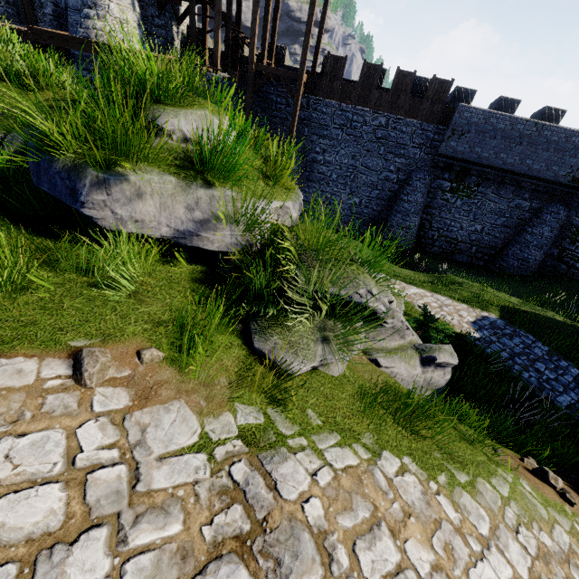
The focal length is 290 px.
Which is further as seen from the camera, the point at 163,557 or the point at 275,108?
the point at 275,108

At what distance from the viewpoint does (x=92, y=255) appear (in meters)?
3.31

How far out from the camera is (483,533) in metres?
2.64

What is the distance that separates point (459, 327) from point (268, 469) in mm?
10238

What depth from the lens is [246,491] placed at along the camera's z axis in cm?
205

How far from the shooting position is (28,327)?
2424 millimetres

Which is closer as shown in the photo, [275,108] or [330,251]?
[330,251]

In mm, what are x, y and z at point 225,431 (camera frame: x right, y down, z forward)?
(-543, 1214, 2467)

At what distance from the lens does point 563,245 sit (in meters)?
18.2

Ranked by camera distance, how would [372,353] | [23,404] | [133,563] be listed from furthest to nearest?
1. [372,353]
2. [23,404]
3. [133,563]

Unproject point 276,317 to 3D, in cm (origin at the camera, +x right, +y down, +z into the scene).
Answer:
(-16, 34, 345)

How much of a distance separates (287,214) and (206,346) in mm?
2930

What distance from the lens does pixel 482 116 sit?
16078mm

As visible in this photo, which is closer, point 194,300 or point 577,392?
point 194,300

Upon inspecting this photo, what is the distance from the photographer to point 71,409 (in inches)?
82.0

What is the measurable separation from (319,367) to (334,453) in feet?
4.19

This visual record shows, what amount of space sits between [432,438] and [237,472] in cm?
260

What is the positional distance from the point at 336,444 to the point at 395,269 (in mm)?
15061

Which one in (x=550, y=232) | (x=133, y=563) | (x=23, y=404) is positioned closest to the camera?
(x=133, y=563)

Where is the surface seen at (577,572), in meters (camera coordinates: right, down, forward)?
(2.88, 2.83, 2.90)

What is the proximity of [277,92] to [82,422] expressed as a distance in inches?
818

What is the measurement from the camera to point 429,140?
57.9ft

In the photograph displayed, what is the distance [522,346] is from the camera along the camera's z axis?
33.2 ft
